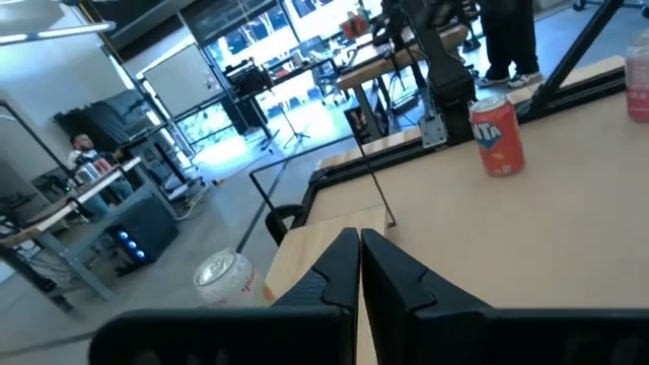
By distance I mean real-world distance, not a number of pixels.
The estimated distance from pixel [189, 277] to pixel [148, 196] is 1.12 m.
The estimated distance from pixel [528, 38] to pixel [399, 162] is 2.26 m.
The estimated distance from pixel [221, 155] to pixel [181, 249] is 1.64 m.
Pixel [57, 162] appears at a camera distance of 2.71 m.
Between pixel [221, 155] and pixel [189, 277], the one that comes first in depth is pixel [189, 277].
Between pixel [148, 196] and pixel [399, 162], the one lying at greater depth is pixel [148, 196].
The estimated depth of pixel [181, 249] from the camera is 2.63 m.
The z-distance from the camera to pixel [528, 38] is 2.32 m.
